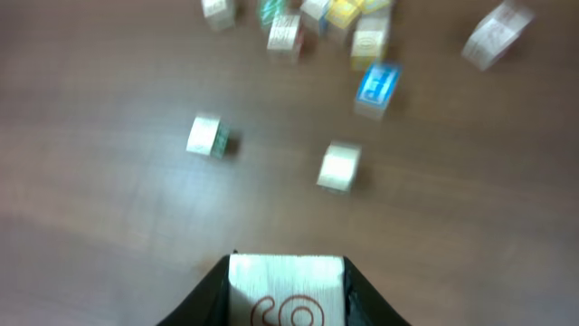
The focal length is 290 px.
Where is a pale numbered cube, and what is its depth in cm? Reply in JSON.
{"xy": [338, 170], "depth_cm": 27.3}
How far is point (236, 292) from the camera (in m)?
0.077
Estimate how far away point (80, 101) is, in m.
0.408
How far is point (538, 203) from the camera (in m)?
0.257
